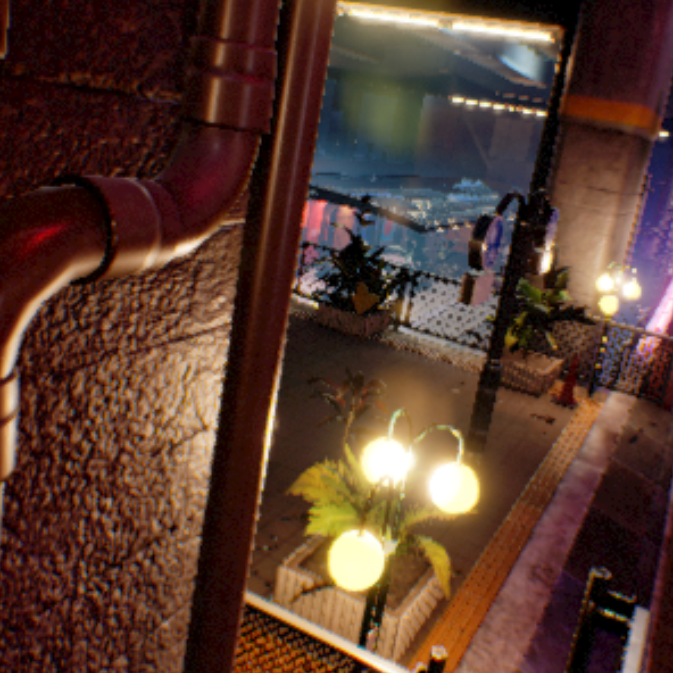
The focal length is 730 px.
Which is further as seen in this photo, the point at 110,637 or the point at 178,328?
the point at 110,637

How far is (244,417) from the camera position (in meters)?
2.56

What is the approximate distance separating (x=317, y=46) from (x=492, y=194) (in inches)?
1682

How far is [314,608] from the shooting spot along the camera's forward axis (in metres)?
5.74

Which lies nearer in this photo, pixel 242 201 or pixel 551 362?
pixel 242 201

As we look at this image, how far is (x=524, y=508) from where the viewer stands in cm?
813

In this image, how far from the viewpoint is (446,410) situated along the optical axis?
1061 centimetres

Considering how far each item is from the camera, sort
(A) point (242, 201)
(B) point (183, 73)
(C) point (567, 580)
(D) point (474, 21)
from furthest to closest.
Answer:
(D) point (474, 21) → (C) point (567, 580) → (A) point (242, 201) → (B) point (183, 73)

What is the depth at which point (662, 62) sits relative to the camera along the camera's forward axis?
1200 centimetres

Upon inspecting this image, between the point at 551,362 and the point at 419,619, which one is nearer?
the point at 419,619

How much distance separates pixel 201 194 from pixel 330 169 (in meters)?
45.6

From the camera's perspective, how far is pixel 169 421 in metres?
2.69

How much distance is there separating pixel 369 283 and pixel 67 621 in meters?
10.8

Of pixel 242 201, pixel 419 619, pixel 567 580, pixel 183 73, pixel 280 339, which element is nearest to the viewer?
pixel 183 73

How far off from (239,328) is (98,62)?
94 centimetres

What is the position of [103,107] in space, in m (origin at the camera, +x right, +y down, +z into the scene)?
(-0.63, -0.63, 2.00)

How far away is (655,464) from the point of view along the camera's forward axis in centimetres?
1010

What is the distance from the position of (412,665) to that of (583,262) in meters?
9.12

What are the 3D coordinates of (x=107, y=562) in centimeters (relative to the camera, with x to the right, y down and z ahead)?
(-76, 75, 263)

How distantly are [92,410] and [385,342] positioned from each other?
11.1 m

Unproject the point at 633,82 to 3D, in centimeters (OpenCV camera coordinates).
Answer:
(514, -440, 1178)

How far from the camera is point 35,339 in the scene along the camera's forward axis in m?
2.06

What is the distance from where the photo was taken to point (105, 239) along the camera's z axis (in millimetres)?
1715
